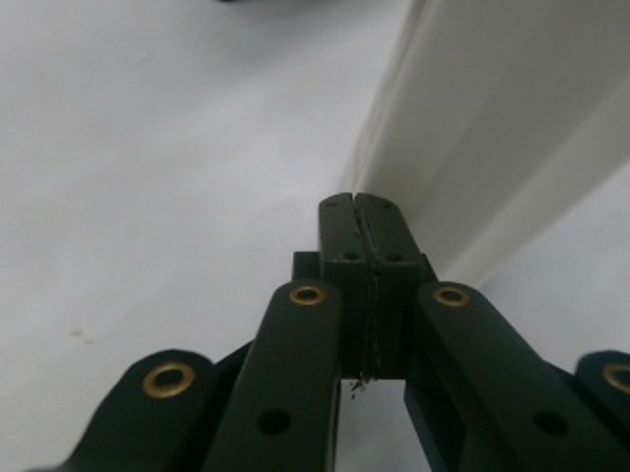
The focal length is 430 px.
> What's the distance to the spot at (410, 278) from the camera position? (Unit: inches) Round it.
3
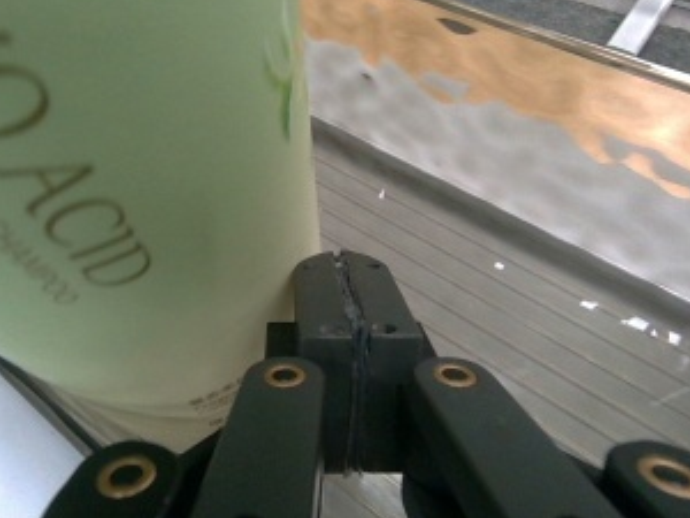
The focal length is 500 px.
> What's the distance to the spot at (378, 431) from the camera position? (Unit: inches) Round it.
3
